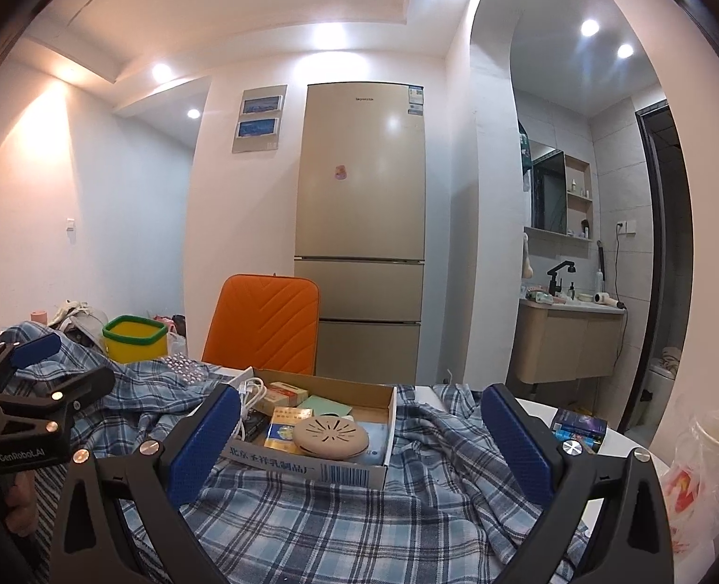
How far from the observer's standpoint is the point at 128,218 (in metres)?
2.243

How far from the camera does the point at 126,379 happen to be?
0.961 feet

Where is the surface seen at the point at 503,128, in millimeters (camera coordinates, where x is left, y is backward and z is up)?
(-695, -1112, 799)

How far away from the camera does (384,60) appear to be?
1.483m

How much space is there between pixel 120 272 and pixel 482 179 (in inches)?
126.43

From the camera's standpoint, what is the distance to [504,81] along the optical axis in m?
1.067

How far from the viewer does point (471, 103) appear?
1.142 m

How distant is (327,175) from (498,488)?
3.749 feet

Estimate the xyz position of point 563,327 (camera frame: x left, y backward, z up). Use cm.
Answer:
(-102.2, -117.9, -16.8)

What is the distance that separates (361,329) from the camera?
3.797 ft

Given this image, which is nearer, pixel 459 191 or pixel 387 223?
pixel 387 223

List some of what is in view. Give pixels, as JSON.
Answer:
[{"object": "white table", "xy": [611, 447]}]

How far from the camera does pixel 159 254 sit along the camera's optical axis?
2.784 meters

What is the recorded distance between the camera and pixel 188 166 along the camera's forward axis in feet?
9.944

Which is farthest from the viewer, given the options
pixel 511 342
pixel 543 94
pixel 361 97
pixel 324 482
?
pixel 543 94

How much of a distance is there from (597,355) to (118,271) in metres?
4.001

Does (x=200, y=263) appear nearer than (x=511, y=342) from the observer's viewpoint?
No

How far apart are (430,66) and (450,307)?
5.327ft
